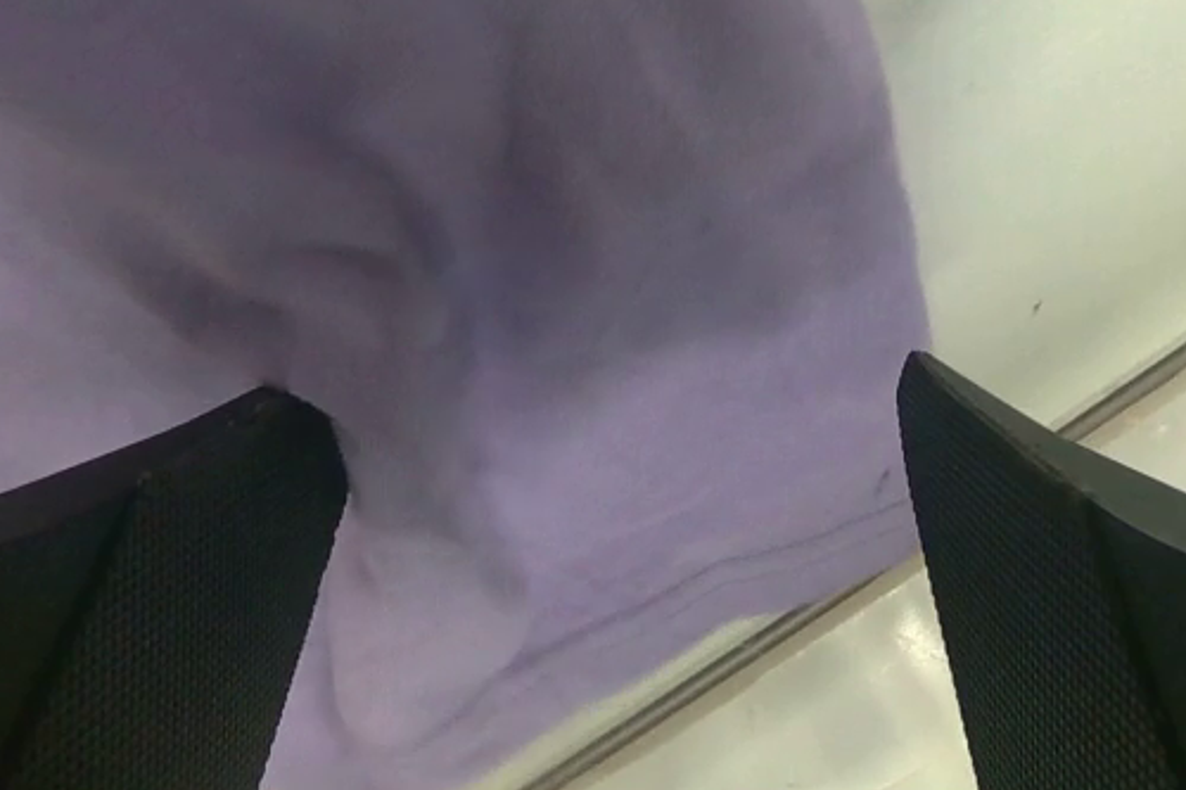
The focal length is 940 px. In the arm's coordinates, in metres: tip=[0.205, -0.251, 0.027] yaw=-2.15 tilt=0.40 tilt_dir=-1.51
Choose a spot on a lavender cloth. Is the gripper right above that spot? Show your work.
Lavender cloth: at (392, 55)
Where the gripper would land: (603, 311)
Error right in the picture ≈ -0.026 m
Error up in the picture ≈ 0.051 m
Picture right, in the arm's axes = (cos(yaw), sin(yaw)) = (cos(-2.15), sin(-2.15)) = (-0.547, -0.837)
Picture up, in the arm's axes = (-sin(yaw), cos(yaw)) = (0.837, -0.547)
Move = error right × picture right + error up × picture up = -0.026 × (-0.547, -0.837) + 0.051 × (0.837, -0.547) = (0.057, -0.006) m
Goal = tip + move = (0.205, -0.251) + (0.057, -0.006) = (0.262, -0.257) m
Distance to move = √(0.057² + (-0.006)²) = 0.057 m
Lined up (within 0.02 m)? 0.057 ≥ 0.02, so no
